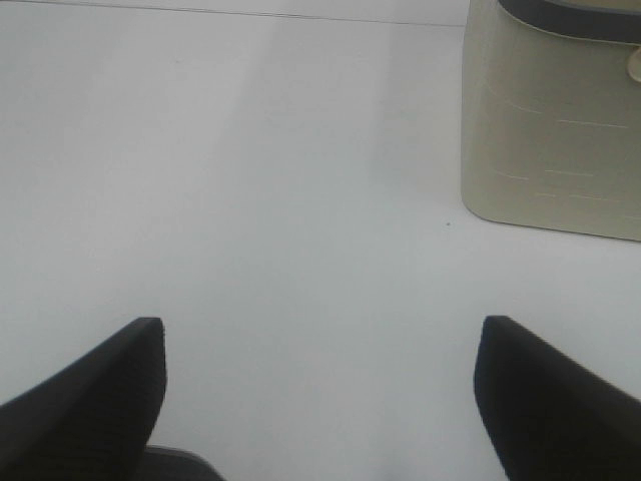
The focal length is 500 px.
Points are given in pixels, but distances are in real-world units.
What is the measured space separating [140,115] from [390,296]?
13.47 inches

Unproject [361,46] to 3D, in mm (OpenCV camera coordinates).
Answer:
(51, -224, 639)

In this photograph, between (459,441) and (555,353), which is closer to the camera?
(555,353)

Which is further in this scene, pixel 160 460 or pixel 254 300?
pixel 254 300

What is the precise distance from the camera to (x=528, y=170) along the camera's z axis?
396mm

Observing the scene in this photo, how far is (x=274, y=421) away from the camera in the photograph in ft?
1.14

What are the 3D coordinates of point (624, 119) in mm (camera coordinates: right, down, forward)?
(204, -69, 341)

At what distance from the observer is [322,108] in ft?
1.84

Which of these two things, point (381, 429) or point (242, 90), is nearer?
point (381, 429)

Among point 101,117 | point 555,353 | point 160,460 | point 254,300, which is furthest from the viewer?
point 101,117

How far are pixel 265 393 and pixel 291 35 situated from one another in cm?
46.9

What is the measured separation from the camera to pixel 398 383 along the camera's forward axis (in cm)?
36.4

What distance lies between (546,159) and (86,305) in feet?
1.24

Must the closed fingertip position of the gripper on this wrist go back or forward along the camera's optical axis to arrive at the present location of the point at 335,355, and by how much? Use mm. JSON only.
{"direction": "forward", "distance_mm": 257}

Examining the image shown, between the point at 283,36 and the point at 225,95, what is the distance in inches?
5.38

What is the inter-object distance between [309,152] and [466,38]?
25.6cm

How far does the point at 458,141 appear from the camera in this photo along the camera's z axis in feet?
1.73

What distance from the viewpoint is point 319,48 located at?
63.6 cm

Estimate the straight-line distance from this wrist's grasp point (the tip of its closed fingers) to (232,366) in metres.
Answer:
0.27

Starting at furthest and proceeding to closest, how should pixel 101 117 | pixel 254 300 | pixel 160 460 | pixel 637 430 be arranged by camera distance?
pixel 101 117
pixel 254 300
pixel 160 460
pixel 637 430

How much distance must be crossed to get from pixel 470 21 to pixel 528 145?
0.24 metres

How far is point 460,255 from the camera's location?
17.12 inches

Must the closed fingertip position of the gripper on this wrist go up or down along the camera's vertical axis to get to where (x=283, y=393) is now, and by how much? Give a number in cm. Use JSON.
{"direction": "down", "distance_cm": 9.1}

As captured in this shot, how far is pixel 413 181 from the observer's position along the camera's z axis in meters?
0.49

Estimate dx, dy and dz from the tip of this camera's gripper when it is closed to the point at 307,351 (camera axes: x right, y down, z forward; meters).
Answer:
(-0.010, 0.066, 0.259)

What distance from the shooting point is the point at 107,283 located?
418 mm

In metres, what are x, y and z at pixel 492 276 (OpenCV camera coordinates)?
(0.144, 0.045, 0.422)
